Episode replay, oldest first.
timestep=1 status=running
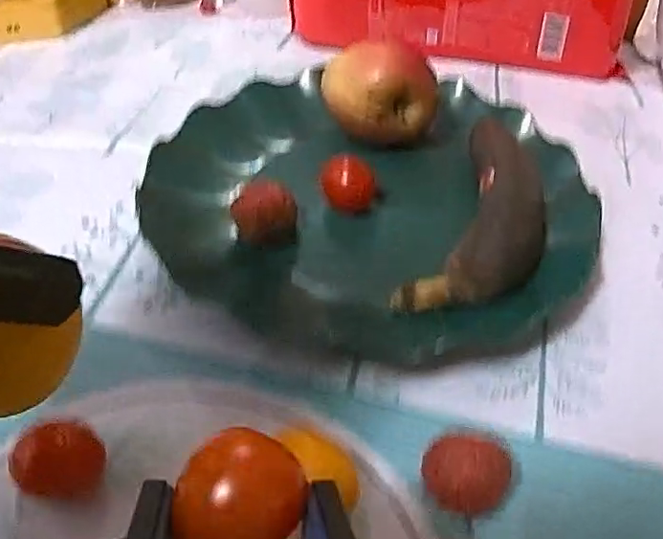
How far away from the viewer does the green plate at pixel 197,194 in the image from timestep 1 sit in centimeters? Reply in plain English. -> Approximately 30.9cm.
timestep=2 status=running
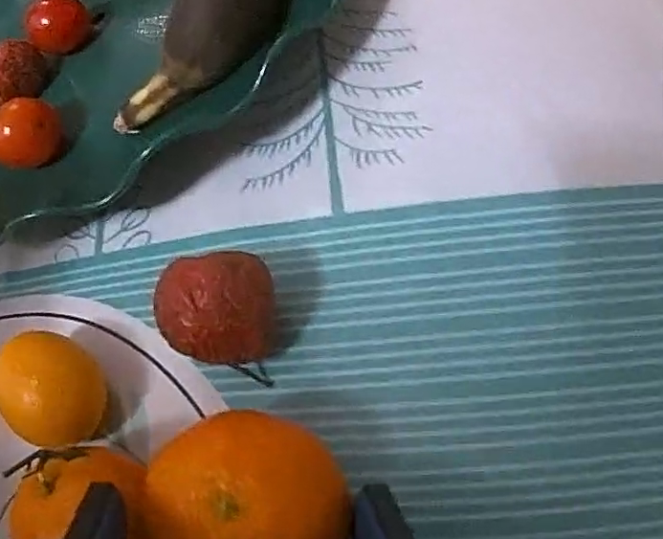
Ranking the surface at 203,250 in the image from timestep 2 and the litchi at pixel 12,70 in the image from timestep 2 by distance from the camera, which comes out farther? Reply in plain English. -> The litchi at pixel 12,70 in the image from timestep 2 is the more distant one.
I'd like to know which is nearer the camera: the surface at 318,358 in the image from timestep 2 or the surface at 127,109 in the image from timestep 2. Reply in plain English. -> The surface at 318,358 in the image from timestep 2, it seems.
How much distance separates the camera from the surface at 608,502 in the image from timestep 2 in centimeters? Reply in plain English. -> Depth: 12.0cm.
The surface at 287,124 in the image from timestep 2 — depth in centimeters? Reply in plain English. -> That's 18.7cm.
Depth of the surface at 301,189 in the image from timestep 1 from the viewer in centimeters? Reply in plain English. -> Depth: 32.4cm.
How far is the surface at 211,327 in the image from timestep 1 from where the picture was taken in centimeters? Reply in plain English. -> 25.7cm or so.
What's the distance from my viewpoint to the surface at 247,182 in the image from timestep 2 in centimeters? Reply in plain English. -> Estimated at 18.1cm.
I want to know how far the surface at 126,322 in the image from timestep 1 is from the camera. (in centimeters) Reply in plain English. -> Its depth is about 25.9cm.
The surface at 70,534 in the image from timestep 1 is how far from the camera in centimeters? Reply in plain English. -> 18.4cm.
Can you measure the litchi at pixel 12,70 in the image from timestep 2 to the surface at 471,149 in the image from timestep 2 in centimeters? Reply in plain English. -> Around 17.8cm.
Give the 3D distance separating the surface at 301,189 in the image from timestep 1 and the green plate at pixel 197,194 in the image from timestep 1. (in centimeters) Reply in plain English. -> Close to 5.7cm.
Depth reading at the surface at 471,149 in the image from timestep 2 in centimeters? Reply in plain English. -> Its depth is about 16.7cm.
